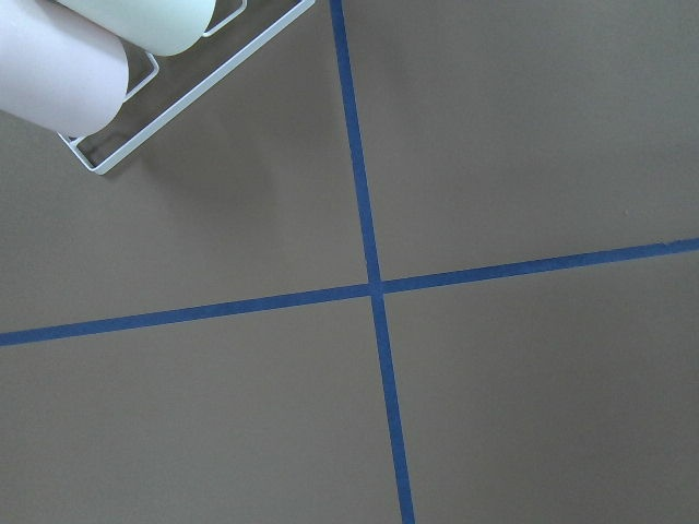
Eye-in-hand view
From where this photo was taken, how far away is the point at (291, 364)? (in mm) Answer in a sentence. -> The point at (291, 364) sits about 399 millimetres away.
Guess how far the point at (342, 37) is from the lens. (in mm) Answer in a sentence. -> The camera is 410 millimetres from the point at (342, 37).
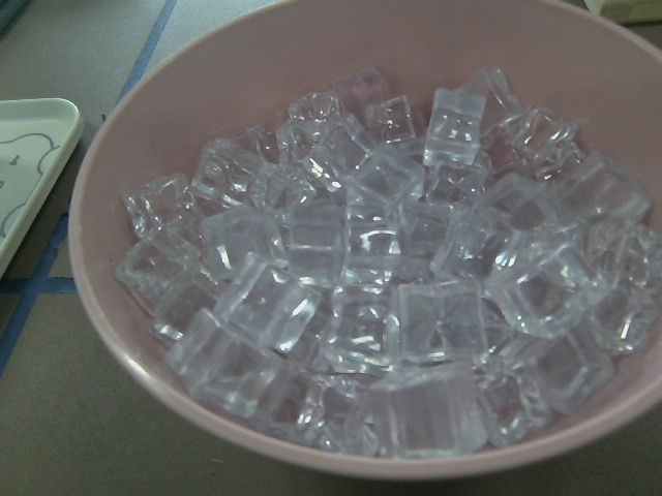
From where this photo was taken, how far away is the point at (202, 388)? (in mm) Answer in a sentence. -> The point at (202, 388) sits about 128 millimetres away.
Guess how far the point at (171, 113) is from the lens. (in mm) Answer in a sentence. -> The camera is 194 millimetres from the point at (171, 113).
